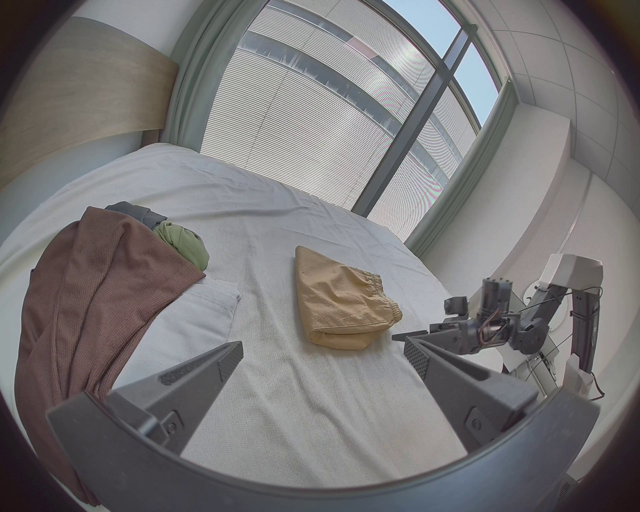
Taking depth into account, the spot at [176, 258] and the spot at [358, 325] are thirteen inches apart.
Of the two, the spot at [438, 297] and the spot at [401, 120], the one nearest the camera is the spot at [438, 297].
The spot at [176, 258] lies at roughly nine inches from the camera.
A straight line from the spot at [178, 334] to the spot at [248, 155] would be forty-seven inches long.
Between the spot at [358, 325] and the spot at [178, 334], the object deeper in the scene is the spot at [358, 325].
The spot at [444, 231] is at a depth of seventy-one inches.
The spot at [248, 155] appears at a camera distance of forty inches.
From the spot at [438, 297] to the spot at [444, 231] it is fifty-five inches.
